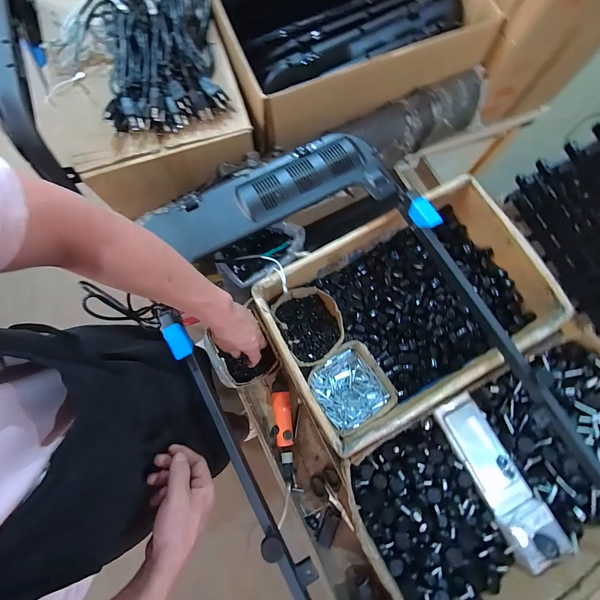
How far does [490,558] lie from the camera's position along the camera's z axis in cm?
58.0

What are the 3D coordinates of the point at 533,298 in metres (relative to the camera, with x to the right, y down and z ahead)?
(0.494, -0.004, 0.658)

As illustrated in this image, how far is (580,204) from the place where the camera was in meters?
1.285

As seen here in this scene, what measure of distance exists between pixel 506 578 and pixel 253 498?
1.682 ft

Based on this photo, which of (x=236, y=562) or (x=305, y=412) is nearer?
(x=305, y=412)

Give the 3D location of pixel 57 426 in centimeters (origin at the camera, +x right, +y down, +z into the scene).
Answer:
(-22.4, 11.7, 28.7)

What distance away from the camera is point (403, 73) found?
65.3 centimetres

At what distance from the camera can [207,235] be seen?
21.94 inches

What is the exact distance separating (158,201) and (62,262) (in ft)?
1.216

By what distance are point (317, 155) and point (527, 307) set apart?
21.66 inches

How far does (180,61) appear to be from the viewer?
1.891 ft

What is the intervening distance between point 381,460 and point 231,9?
3.655 ft

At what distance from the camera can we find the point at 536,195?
136.1 centimetres

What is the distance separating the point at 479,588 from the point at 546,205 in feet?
4.782

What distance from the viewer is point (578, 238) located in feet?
4.502

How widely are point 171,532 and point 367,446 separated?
325 mm

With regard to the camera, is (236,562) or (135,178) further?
(236,562)

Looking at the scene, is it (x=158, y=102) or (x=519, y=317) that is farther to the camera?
(x=519, y=317)

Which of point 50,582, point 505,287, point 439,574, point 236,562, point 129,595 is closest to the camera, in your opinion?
point 50,582

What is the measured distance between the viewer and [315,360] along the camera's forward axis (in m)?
0.647

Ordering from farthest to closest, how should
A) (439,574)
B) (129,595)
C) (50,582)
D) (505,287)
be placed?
(505,287), (439,574), (129,595), (50,582)

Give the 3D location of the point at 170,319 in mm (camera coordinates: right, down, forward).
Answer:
(-213, 32, 509)

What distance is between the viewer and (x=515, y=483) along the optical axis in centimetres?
60.8
